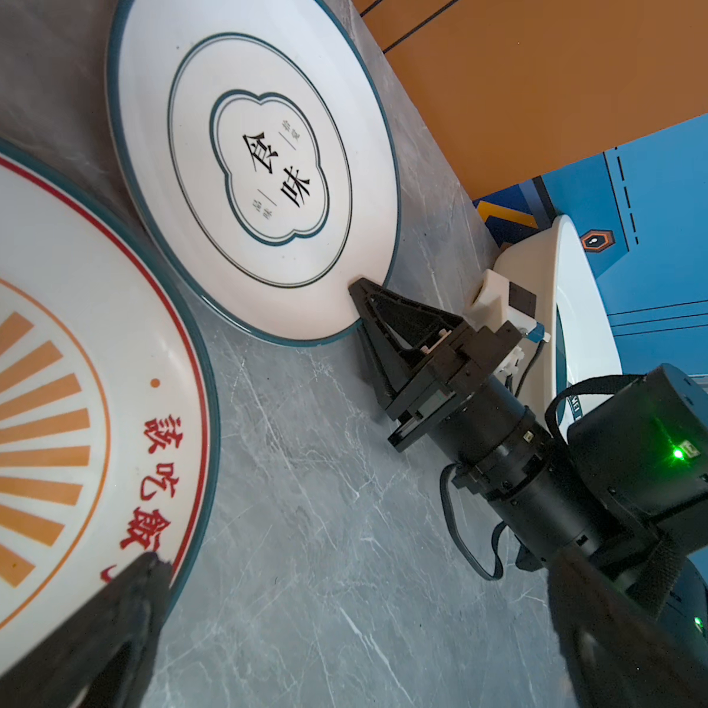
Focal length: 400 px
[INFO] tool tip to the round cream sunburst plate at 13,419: 13.5cm.
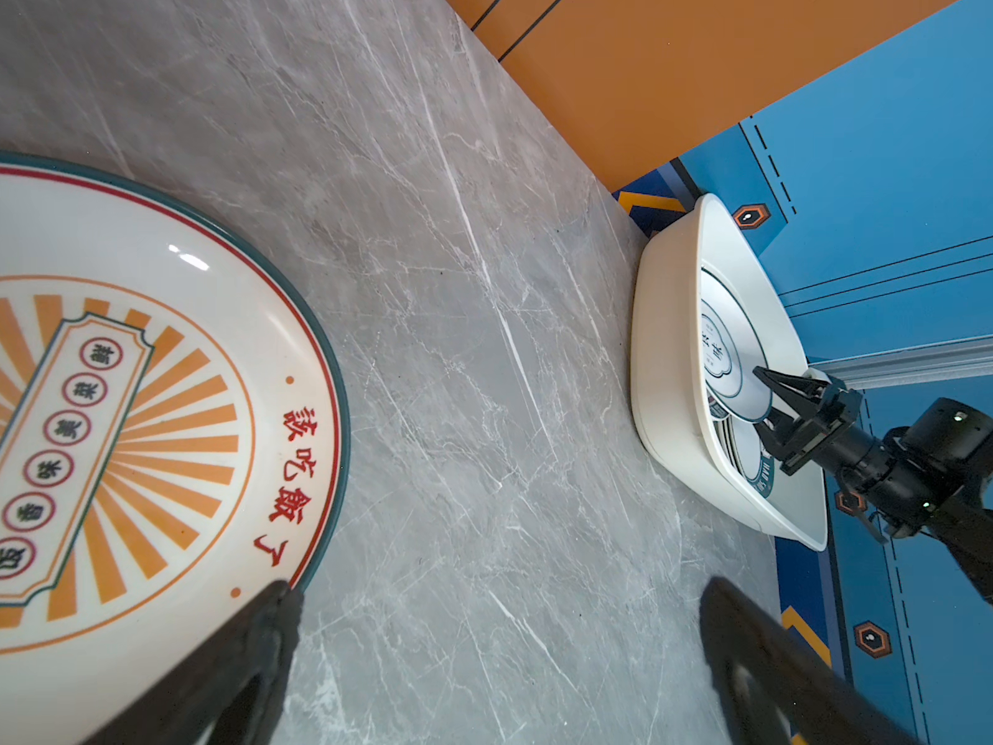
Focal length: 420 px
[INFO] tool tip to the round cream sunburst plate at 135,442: 17.1cm.
